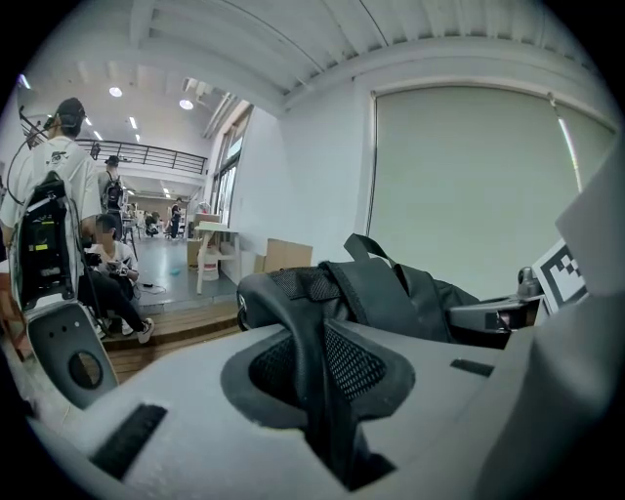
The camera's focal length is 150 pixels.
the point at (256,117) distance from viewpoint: 82 inches
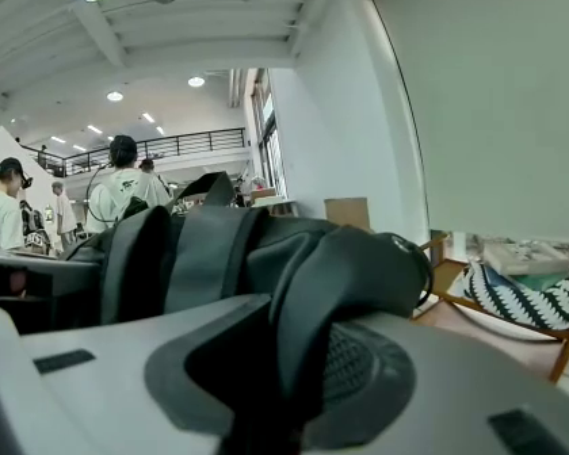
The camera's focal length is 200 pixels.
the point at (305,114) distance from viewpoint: 82 inches
